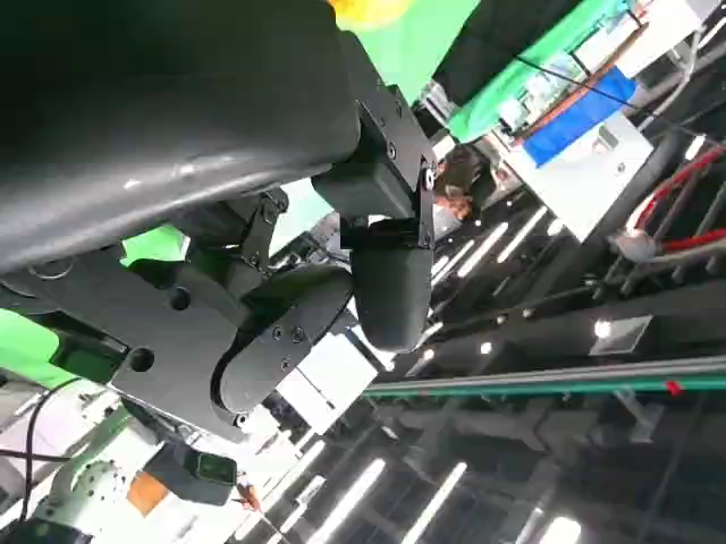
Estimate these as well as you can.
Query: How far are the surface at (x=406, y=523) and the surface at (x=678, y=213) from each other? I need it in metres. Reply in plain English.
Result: Estimated: 4.55 meters.
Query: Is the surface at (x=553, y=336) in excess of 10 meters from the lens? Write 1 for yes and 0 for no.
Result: 0
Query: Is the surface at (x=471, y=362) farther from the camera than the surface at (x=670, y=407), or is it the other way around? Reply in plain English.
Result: The surface at (x=471, y=362) is the farther one.
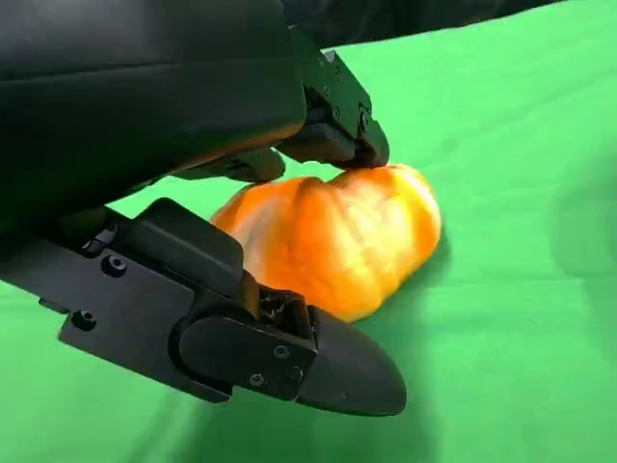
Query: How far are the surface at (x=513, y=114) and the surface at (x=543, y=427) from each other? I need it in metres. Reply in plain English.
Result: Estimated: 0.19 meters.
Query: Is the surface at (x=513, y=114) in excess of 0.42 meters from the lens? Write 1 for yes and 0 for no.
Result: 0
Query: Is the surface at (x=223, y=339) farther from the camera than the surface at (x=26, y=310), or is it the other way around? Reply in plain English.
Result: The surface at (x=26, y=310) is the farther one.
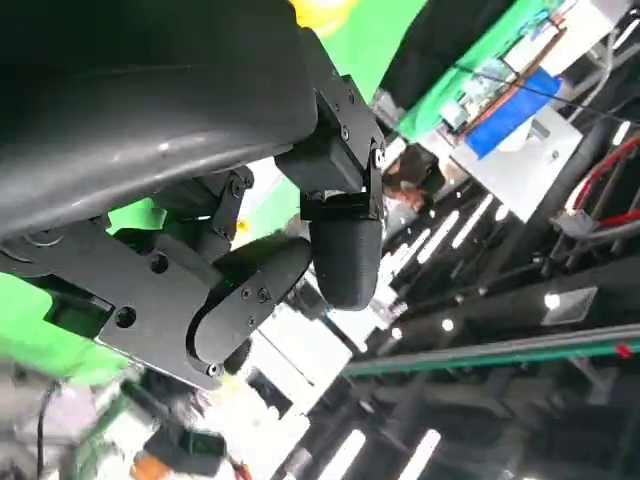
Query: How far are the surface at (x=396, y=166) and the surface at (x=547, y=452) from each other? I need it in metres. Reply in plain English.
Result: Estimated: 2.55 meters.
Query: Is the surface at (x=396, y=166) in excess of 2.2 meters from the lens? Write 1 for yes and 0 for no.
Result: 1
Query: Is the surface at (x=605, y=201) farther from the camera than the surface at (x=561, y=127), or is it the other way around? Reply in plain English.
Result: The surface at (x=605, y=201) is the farther one.
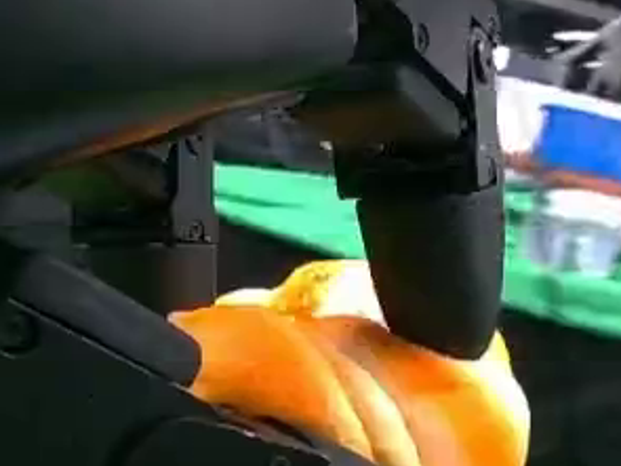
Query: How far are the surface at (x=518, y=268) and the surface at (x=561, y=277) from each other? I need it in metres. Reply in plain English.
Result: Estimated: 0.05 meters.
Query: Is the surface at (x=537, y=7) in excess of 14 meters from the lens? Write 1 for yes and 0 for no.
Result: 0
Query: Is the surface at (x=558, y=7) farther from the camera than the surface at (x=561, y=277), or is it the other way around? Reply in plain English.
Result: The surface at (x=558, y=7) is the farther one.
